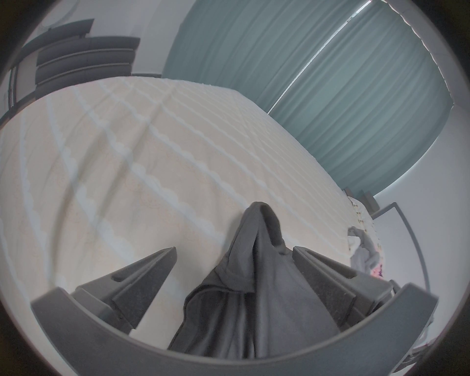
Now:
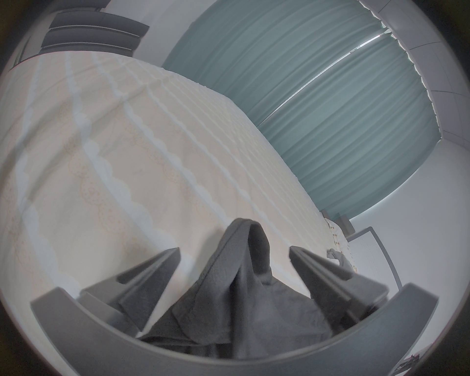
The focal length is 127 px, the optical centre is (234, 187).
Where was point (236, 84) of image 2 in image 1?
[239, 74]
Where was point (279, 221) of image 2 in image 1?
[295, 203]
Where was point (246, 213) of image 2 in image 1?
[264, 199]
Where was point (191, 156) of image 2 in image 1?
[213, 159]
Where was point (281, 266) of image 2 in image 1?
[298, 242]
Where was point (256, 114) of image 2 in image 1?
[266, 100]
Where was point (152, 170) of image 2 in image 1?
[187, 177]
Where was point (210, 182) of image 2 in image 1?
[232, 178]
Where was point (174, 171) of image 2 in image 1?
[203, 175]
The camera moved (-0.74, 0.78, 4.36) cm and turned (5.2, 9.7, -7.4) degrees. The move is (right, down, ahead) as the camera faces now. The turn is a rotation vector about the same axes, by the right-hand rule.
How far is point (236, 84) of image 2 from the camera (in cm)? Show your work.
Same point in image 1: (239, 74)
Lens distortion: too large to triangulate
Estimated depth ≈ 115.0 cm
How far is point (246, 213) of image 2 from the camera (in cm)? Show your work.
Same point in image 1: (264, 199)
Lens distortion: small
Corrected for the turn = (264, 199) rotated by (-5.2, -9.7, 7.4) degrees = (240, 213)
Disparity in x = 240 - 246 = -6 px, too small to triangulate
Estimated depth ≈ 19.8 cm
